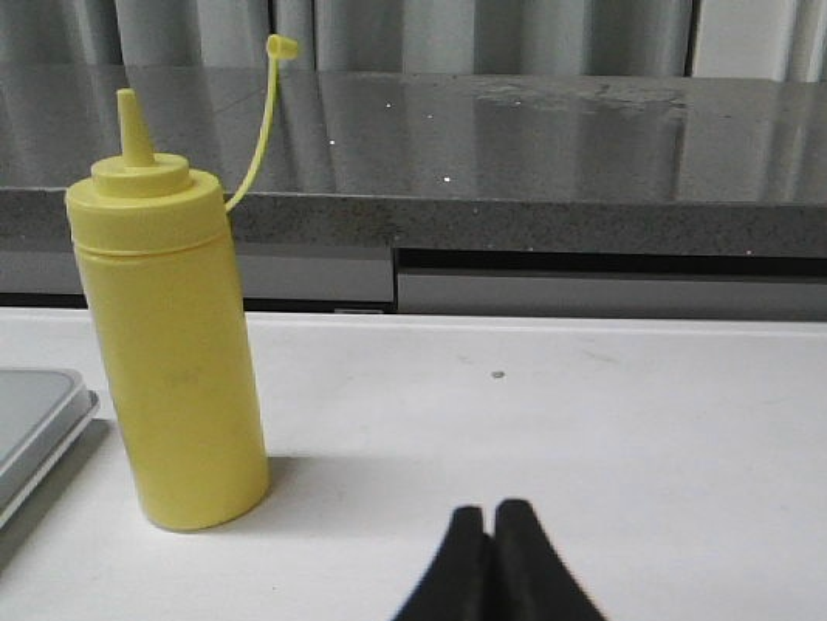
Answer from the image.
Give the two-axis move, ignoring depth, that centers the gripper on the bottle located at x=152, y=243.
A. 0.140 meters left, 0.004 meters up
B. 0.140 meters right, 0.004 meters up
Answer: A
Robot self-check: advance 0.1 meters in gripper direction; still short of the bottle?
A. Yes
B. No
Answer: A
